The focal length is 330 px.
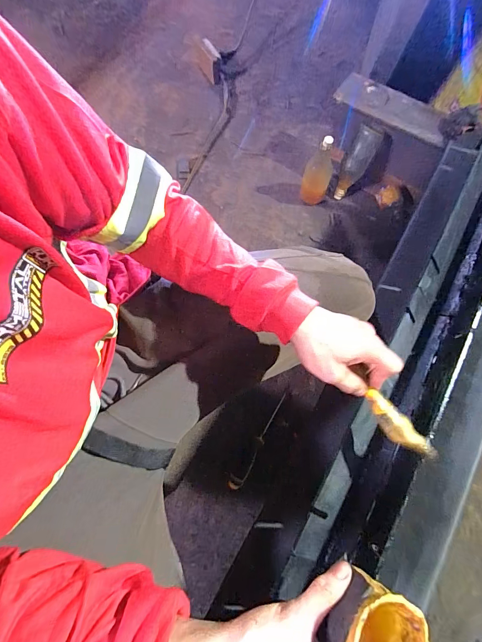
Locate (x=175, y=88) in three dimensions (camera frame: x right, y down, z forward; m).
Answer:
(-0.198, -0.739, 1.054)

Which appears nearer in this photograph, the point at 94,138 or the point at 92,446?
the point at 94,138

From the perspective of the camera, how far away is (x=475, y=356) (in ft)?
1.488

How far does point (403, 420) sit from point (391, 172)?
720 millimetres

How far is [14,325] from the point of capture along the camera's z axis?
230mm

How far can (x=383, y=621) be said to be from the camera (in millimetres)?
256

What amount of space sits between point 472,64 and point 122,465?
45.02 inches

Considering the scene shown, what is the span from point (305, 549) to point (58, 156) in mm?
445

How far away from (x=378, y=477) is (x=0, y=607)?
0.401m

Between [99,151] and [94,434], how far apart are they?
28.9 cm

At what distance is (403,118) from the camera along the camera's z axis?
2.365 feet

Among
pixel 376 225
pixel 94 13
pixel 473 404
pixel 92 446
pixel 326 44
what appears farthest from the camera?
pixel 94 13

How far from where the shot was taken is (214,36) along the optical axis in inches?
44.07

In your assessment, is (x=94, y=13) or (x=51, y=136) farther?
(x=94, y=13)

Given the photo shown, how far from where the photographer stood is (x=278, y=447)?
674 mm

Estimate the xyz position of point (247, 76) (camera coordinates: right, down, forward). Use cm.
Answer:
(2.9, -77.7, 104.1)

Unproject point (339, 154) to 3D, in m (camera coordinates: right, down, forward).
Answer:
(0.275, -0.455, 0.876)

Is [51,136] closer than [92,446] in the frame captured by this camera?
Yes

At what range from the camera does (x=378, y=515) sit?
391 millimetres

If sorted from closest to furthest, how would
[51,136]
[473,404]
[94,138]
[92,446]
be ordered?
[51,136] < [94,138] < [92,446] < [473,404]

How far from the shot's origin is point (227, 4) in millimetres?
1145

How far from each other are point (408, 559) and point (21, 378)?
43.7 cm

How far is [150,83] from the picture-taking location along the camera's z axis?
1057 mm
